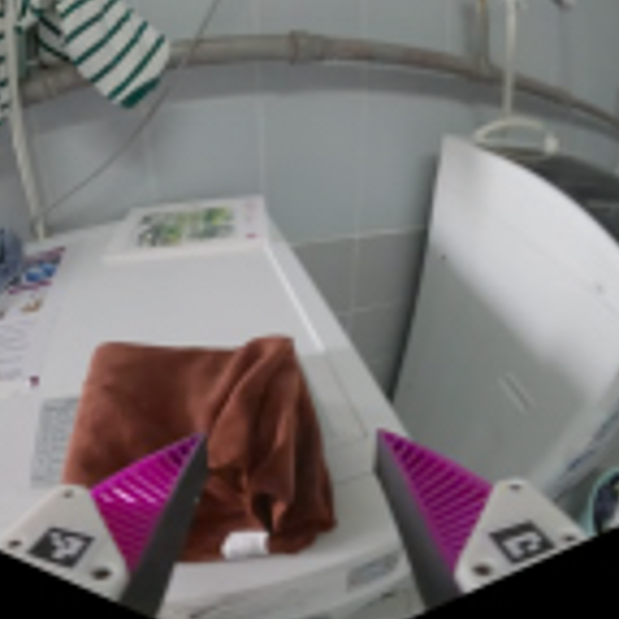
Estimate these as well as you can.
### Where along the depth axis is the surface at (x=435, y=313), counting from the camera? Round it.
30in

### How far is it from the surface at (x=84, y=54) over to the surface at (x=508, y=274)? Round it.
26in

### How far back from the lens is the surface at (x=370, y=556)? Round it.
8in

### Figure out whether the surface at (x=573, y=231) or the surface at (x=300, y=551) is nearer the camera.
the surface at (x=300, y=551)

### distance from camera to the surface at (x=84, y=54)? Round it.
12in

